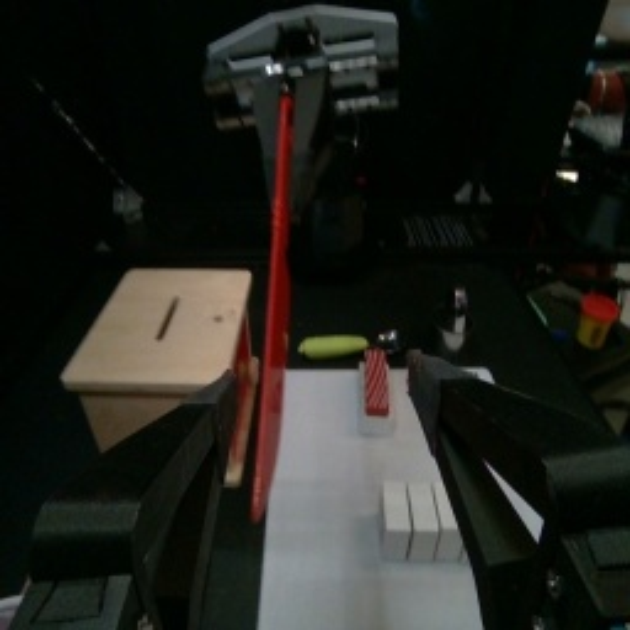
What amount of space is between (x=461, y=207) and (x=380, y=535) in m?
0.657

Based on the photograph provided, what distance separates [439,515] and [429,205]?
63.8 cm

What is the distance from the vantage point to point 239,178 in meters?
0.814

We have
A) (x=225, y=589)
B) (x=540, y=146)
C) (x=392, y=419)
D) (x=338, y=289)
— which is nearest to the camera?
(x=225, y=589)

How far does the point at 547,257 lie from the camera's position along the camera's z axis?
698 millimetres

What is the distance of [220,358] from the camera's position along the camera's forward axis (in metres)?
0.354

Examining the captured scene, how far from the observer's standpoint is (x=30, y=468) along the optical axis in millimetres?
407

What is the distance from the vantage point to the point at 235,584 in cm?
32.9

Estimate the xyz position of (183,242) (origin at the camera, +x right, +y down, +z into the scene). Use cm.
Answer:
(-25.5, -11.1, 74.2)

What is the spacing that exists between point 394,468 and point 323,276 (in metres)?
0.310

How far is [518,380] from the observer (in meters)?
0.494

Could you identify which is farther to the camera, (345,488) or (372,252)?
(372,252)

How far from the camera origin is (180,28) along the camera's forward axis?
2.290 ft

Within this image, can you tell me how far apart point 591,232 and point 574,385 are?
1.229 feet

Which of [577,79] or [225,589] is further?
[577,79]

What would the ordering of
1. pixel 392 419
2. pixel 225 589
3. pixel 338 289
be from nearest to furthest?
pixel 225 589, pixel 392 419, pixel 338 289

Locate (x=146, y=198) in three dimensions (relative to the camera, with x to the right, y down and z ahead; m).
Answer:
(-0.362, -0.194, 0.821)

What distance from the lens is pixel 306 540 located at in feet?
1.157

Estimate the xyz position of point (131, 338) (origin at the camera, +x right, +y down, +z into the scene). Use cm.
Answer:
(-17.9, 1.4, 37.3)

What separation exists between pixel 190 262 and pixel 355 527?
47.8 centimetres

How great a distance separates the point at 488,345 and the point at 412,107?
0.432 meters

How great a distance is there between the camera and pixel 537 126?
81.1cm

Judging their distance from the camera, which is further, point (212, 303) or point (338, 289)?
point (338, 289)
